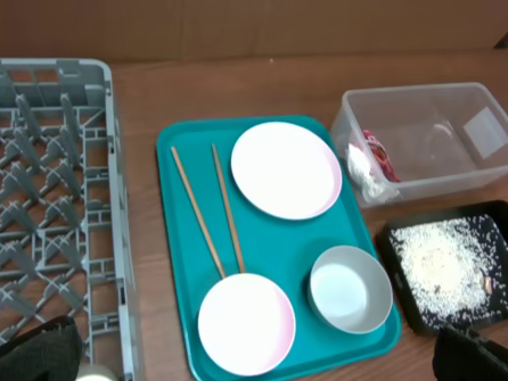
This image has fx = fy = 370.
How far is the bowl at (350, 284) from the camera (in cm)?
50.3
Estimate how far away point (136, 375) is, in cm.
35.9
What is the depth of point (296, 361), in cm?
48.2
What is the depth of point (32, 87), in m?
0.524
